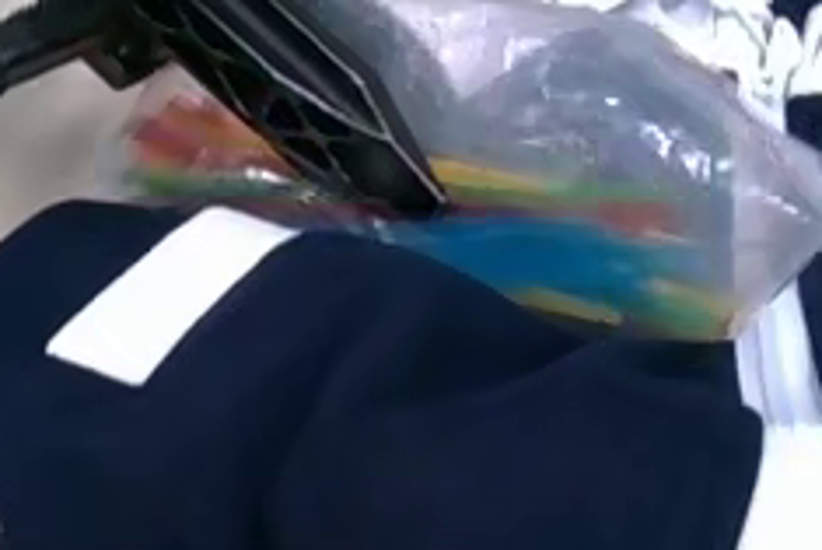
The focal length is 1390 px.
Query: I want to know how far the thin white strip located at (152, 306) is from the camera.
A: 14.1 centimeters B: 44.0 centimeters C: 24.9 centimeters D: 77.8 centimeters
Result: C: 24.9 centimeters
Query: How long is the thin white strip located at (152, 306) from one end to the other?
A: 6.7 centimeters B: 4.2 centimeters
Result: B: 4.2 centimeters
